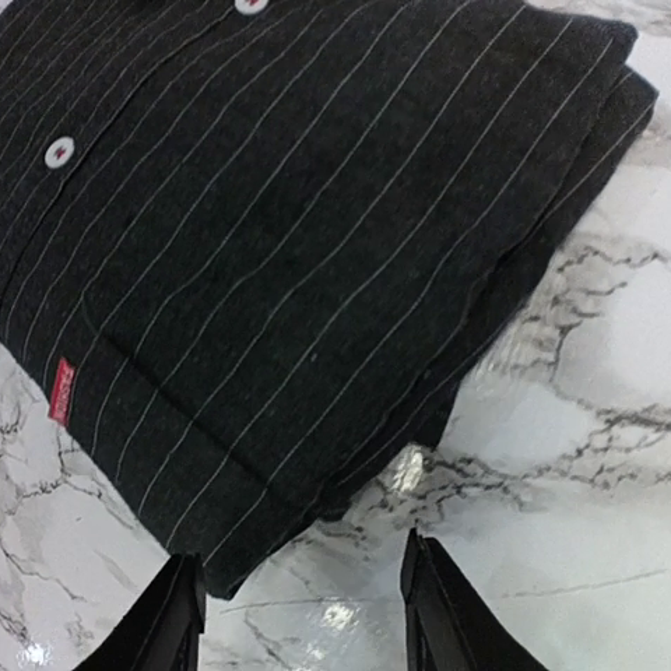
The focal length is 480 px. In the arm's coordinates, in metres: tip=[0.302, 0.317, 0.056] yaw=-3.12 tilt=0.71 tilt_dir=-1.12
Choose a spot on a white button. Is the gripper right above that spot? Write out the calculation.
White button: pixel (60, 153)
Spot straight below the gripper: (341, 530)
Gap right in the picture ≈ -0.077 m
Gap up in the picture ≈ 0.116 m
Picture right, in the arm's axes = (cos(yaw), sin(yaw)) = (cos(-3.12), sin(-3.12)) = (-1.000, -0.022)
Picture up, in the arm's axes = (-sin(yaw), cos(yaw)) = (0.022, -1.000)
Move = gap right × picture right + gap up × picture up = -0.077 × (-1.000, -0.022) + 0.116 × (0.022, -1.000) = (0.080, -0.114) m
Goal = tip + move = (0.302, 0.317) + (0.080, -0.114) = (0.382, 0.203) m
Length of the move = √(0.080² + (-0.114)²) = 0.139 m
Lined up (within 0.02 m)? 0.139 ≥ 0.02, so no
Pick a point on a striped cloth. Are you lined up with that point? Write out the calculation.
Striped cloth: pixel (299, 203)
Spot straight below the gripper: (341, 530)
Gap right in the picture ≈ 0.002 m
Gap up in the picture ≈ 0.084 m
Picture right, in the arm's axes = (cos(yaw), sin(yaw)) = (cos(-3.12), sin(-3.12)) = (-1.000, -0.022)
Picture up, in the arm's axes = (-sin(yaw), cos(yaw)) = (0.022, -1.000)
Move = gap right × picture right + gap up × picture up = 0.002 × (-1.000, -0.022) + 0.084 × (0.022, -1.000) = (0.000, -0.084) m
Goal = tip + move = (0.302, 0.317) + (0.000, -0.084) = (0.302, 0.233) m
Length of the move = √(0.000² + (-0.084)²) = 0.084 m
Lined up (within 0.02 m)? 0.084 ≥ 0.02, so no
